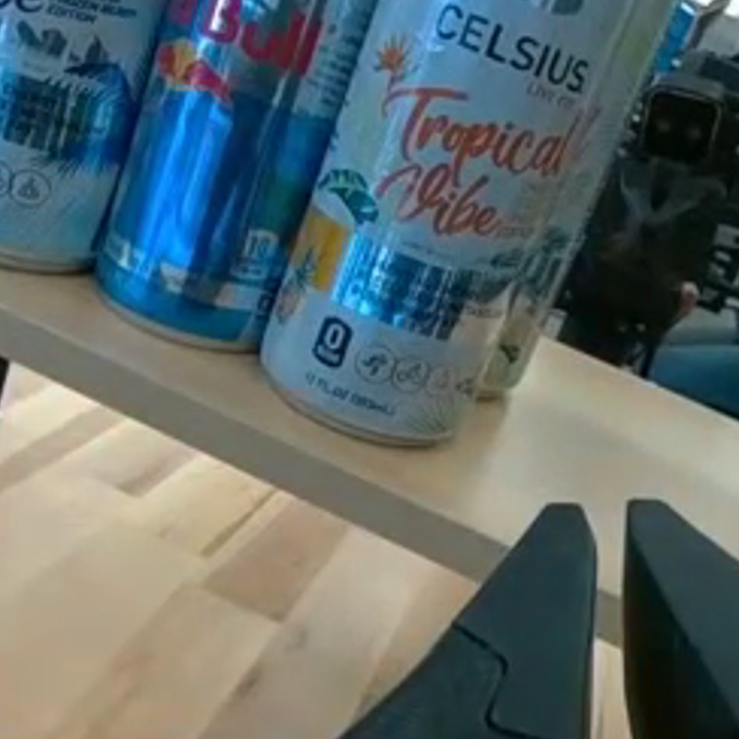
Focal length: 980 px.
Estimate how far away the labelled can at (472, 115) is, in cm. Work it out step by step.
True span ≈ 5.5 cm
Opposite edges: (357, 76), (583, 154)
Span in pixels = √((583 - 357)² + (154 - 76)²) = 239 px
Distance from the camera = focal length · true span / span in pixels = 980 · 5.5 / 239 = 22.6 cm
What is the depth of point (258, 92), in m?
0.232
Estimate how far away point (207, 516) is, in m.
0.470
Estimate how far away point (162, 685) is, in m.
0.354
